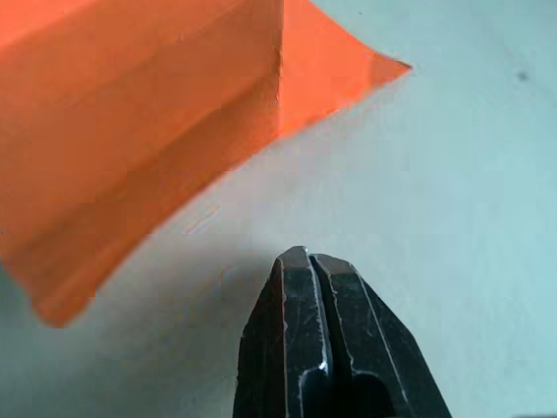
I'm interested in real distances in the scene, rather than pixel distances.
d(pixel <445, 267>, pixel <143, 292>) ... 0.088 metres
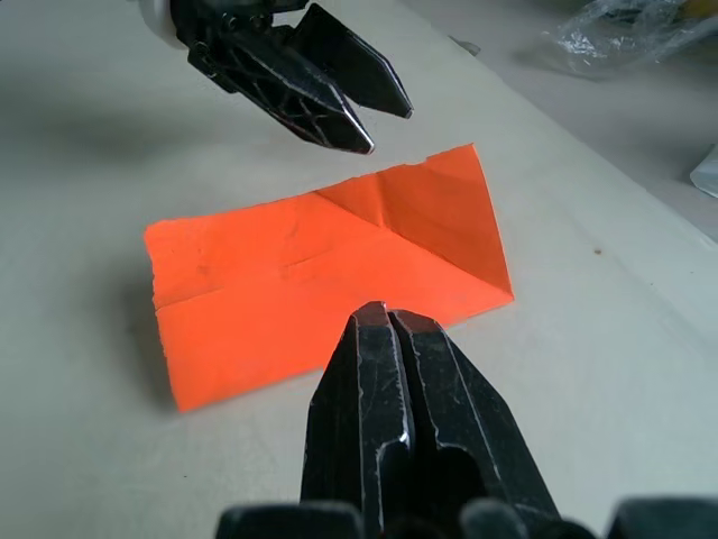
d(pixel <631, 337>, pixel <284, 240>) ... 0.157 metres
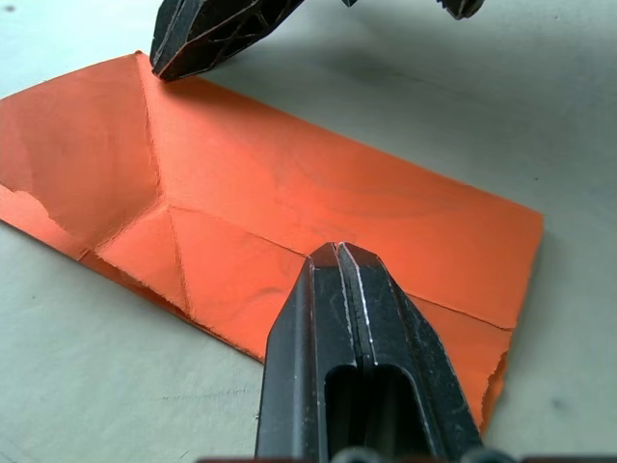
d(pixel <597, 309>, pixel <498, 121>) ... 0.068 metres
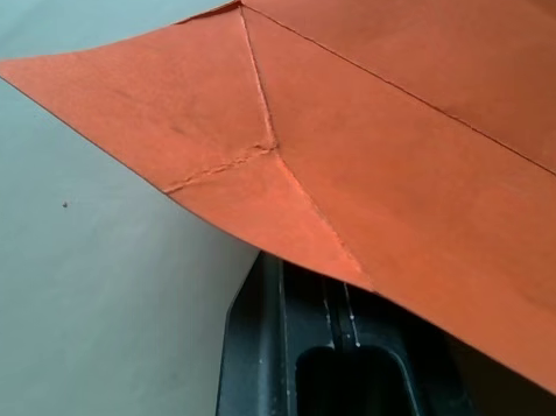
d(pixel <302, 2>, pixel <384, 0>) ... 0.021 metres
